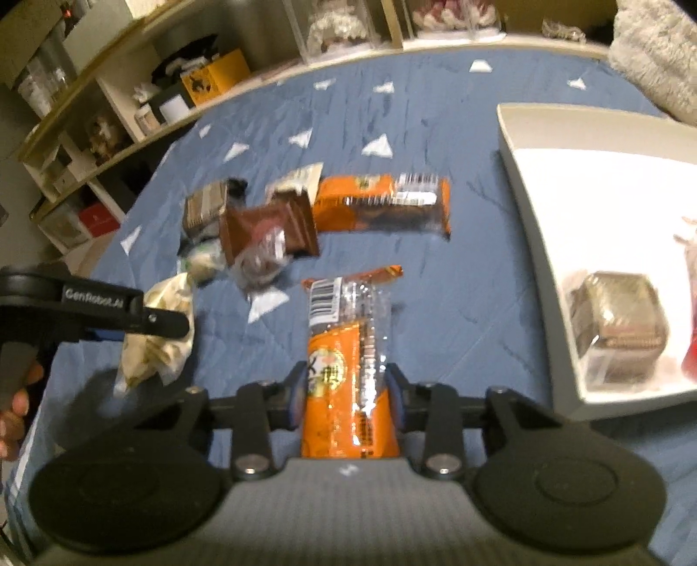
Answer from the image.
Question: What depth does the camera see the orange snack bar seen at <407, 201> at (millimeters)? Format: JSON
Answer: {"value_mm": 245}

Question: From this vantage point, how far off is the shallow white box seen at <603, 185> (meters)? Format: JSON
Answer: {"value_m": 0.220}

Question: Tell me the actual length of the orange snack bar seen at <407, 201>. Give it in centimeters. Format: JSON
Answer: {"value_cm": 11.2}

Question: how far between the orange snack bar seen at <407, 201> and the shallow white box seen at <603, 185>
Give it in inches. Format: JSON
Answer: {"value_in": 7.7}

